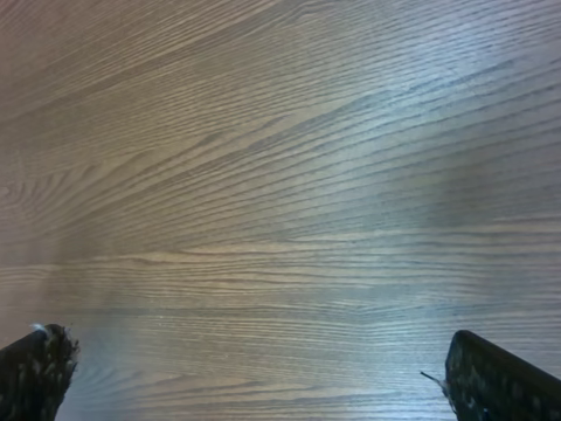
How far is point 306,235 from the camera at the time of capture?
37.7 cm

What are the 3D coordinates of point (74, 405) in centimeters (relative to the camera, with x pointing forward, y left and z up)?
(58.8, 32.9, -31.0)

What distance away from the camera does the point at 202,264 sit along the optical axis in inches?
17.04

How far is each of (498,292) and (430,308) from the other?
5.6 centimetres

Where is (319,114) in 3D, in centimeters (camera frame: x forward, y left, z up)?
(34.8, -3.5, 8.8)

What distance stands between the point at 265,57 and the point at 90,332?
44.9 cm

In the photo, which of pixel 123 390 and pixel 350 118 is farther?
pixel 123 390

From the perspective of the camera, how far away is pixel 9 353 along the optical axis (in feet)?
0.237

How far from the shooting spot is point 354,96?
33.4cm

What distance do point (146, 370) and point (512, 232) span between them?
46.0 cm

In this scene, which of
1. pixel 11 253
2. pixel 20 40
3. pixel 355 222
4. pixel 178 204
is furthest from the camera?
pixel 11 253

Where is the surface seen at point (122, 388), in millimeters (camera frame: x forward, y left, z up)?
(533, 227, -255)

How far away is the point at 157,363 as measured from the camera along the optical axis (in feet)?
1.622

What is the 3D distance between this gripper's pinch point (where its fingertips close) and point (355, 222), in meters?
0.272

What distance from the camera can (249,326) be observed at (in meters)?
0.425

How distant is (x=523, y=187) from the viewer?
0.300 metres

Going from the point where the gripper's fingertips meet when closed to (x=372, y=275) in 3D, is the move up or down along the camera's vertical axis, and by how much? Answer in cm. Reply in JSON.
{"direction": "down", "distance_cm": 2.7}

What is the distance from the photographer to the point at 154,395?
0.508 metres

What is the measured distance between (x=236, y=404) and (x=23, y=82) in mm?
497

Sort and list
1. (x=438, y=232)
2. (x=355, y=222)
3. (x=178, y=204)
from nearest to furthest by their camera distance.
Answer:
(x=438, y=232), (x=355, y=222), (x=178, y=204)

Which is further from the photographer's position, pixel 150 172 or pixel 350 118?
pixel 150 172

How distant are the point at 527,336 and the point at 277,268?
0.226 metres

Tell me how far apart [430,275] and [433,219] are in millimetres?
51

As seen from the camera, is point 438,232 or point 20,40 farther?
point 20,40

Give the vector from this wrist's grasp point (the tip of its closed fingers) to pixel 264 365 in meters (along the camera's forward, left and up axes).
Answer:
(0.333, 0.014, -0.141)

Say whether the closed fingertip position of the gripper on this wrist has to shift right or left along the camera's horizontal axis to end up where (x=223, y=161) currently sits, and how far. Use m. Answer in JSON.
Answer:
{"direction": "left", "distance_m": 0.056}

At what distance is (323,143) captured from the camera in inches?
13.87
